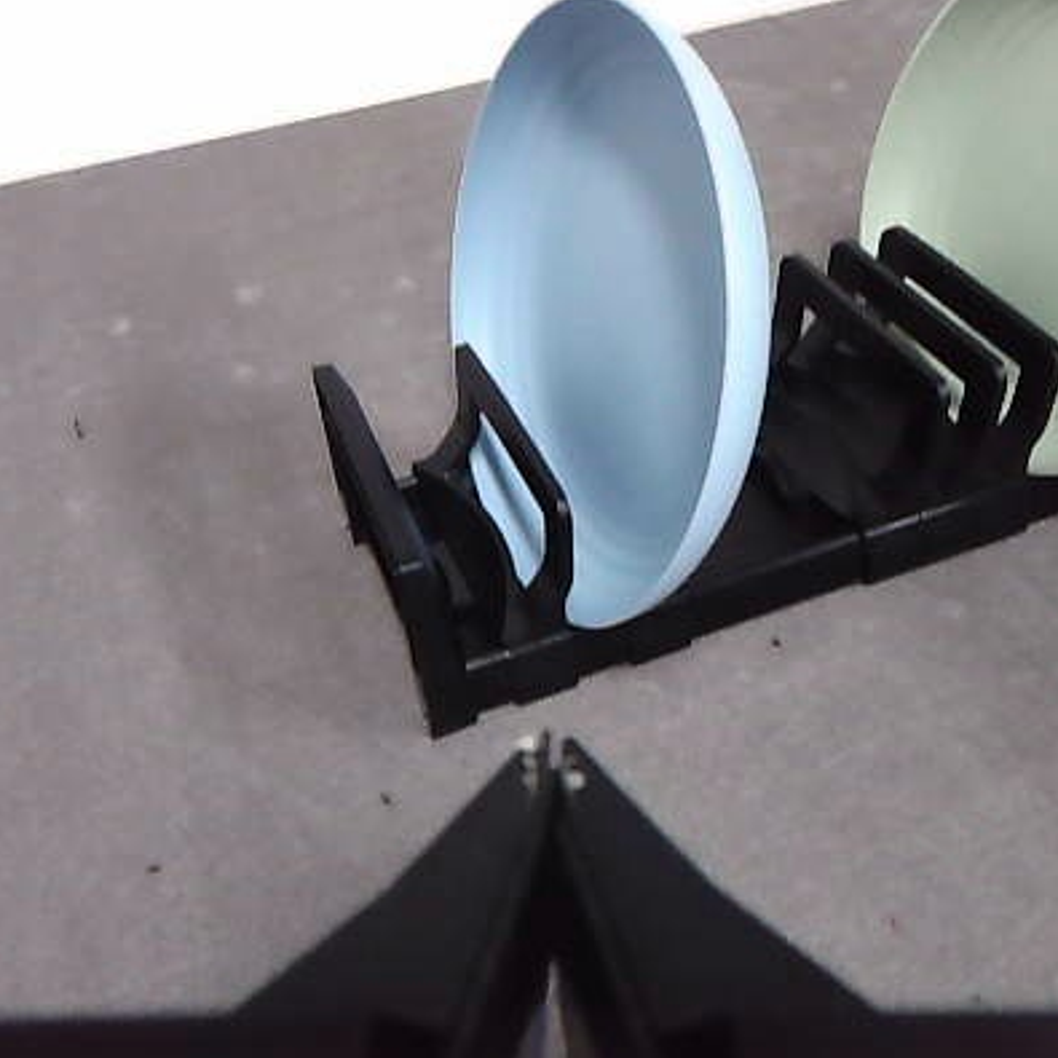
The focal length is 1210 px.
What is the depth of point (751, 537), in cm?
45.0
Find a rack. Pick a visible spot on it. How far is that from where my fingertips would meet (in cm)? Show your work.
Where the fingertips would meet: at (550, 780), depth: about 13.3 cm
Rack: at (909, 405), depth: about 45.7 cm
Ahead = object depth - fingertip depth = 45.7 - 13.3 = 32.4 cm
Right of the fingertips: about 13.5 cm
Down from the fingertips: about -7.5 cm
Straight-line distance = sqrt(ahead^2 + right^2 + down^2) = sqrt(32.4^2 + 13.5^2 + (-7.5)^2) = 35.9 cm
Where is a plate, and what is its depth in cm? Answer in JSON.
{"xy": [612, 239], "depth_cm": 40.8}
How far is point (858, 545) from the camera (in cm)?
42.9
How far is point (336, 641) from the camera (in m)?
0.436
